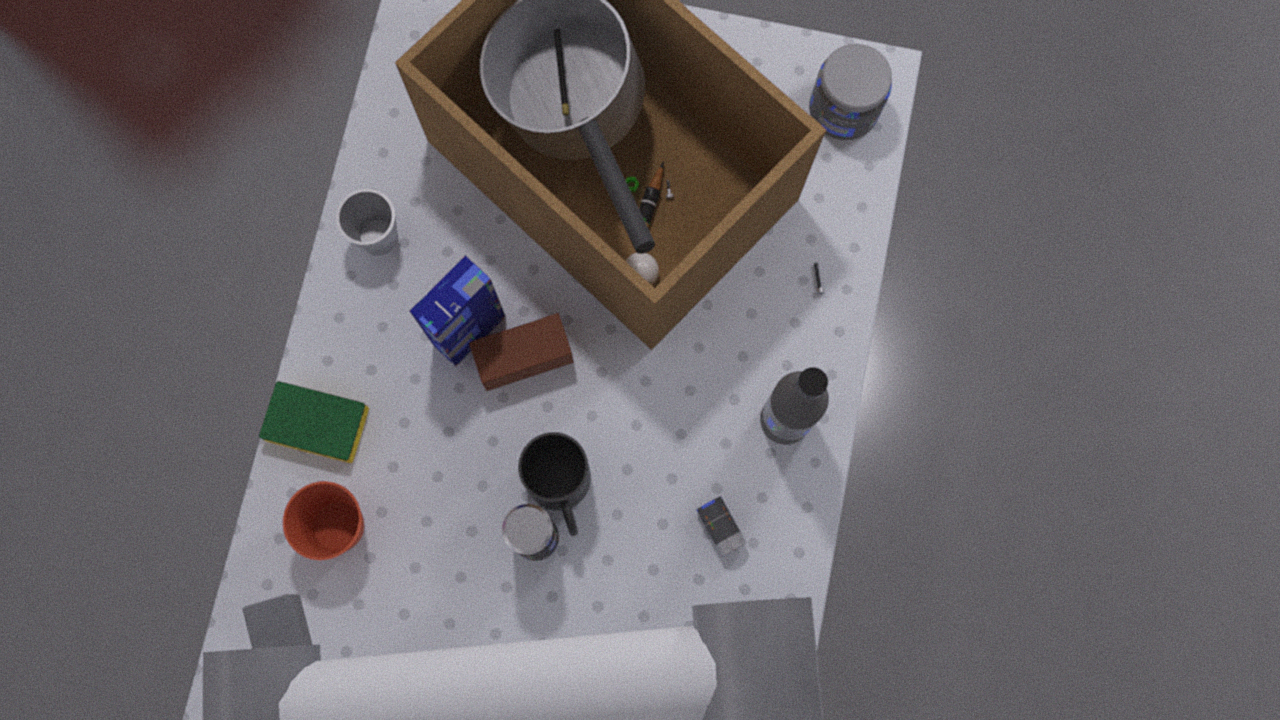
- viewer distance to the box at (459, 310): 1.33 m
- the mug at (555, 473) depth from viewpoint: 1.45 m
- the jar at (851, 91) depth estimate: 1.46 m
- 3D distance between the box at (459, 310) and the jar at (851, 91): 0.52 m
- camera-to-bottle at (795, 406) distance: 1.30 m
- measured depth of the surface at (293, 386): 1.45 m
